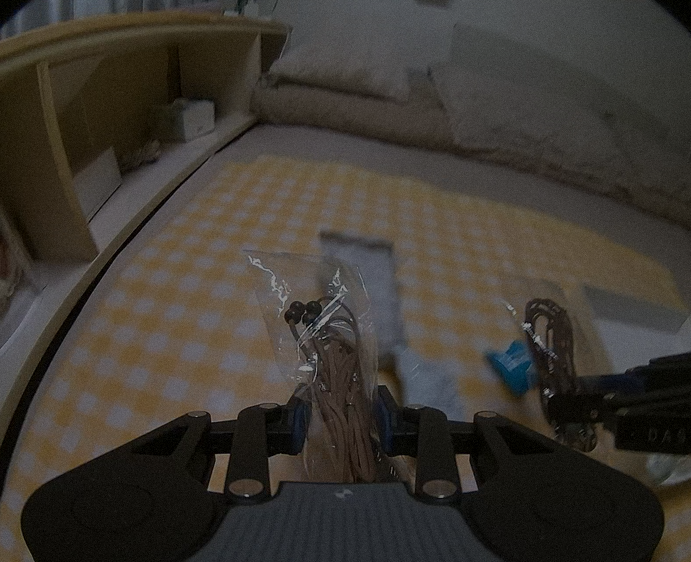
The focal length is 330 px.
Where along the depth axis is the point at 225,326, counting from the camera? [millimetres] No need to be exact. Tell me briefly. Maybe 286 mm.
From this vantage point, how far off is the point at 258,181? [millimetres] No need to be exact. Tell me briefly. 519 mm, roughly.
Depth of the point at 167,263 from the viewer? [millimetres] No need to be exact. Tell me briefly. Estimated at 337 mm.
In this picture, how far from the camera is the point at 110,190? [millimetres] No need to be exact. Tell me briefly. It's roughly 421 mm from the lens.
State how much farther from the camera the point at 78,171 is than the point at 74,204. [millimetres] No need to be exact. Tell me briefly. Around 78 mm deeper.
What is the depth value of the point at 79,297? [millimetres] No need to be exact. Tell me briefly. It's 277 mm away.
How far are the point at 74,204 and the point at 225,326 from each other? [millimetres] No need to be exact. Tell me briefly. About 224 mm, straight-line.
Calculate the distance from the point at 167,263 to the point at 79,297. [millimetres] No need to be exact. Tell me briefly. They're about 116 mm apart.
